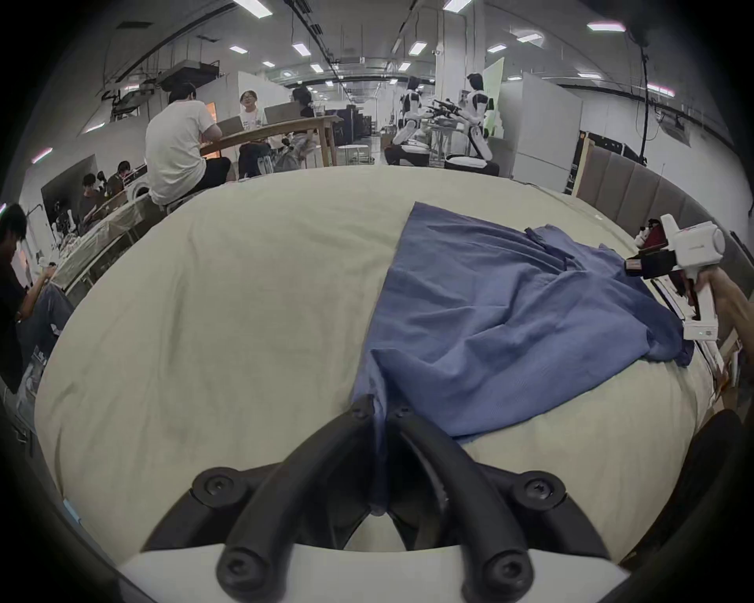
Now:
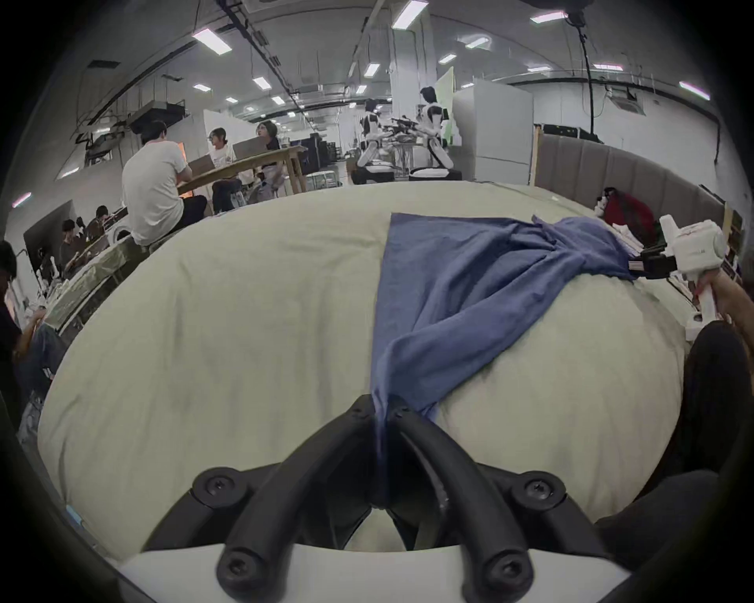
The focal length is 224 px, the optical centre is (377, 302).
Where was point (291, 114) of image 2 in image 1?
[329, 83]
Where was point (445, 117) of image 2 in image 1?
[490, 107]
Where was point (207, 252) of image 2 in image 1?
[220, 226]
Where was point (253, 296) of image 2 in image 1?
[263, 300]
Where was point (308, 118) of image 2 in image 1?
[346, 89]
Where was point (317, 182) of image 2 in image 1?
[348, 155]
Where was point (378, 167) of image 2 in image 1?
[414, 147]
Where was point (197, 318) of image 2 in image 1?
[196, 318]
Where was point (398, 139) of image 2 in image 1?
[438, 122]
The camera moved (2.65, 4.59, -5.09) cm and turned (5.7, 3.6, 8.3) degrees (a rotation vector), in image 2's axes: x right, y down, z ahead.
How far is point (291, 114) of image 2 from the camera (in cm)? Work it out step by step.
Match in image 1: (329, 83)
Lens distortion: too large to triangulate
Depth ≈ 527.1 cm
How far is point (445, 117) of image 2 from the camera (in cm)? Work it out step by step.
Match in image 1: (490, 107)
Lens distortion: too large to triangulate
Depth ≈ 214.3 cm
